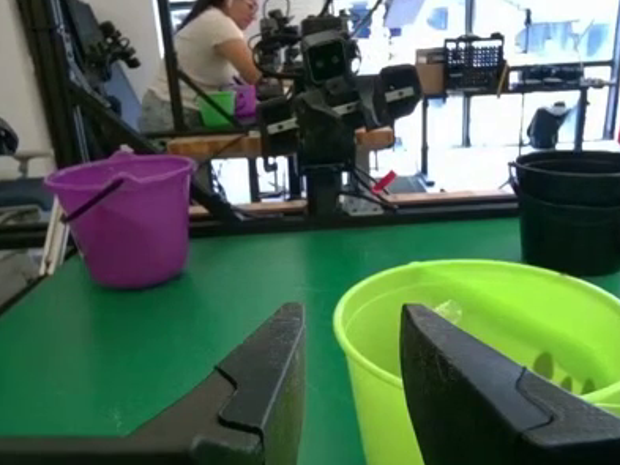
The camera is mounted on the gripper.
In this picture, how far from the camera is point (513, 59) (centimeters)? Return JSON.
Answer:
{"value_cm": 427.5}
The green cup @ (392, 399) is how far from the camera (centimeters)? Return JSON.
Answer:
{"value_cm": 21.1}
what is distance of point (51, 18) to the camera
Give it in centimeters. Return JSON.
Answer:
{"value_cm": 69.3}
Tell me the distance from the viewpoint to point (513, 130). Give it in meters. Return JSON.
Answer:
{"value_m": 4.309}
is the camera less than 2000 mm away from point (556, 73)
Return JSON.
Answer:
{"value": false}
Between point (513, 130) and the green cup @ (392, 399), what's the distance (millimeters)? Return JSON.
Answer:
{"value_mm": 4525}
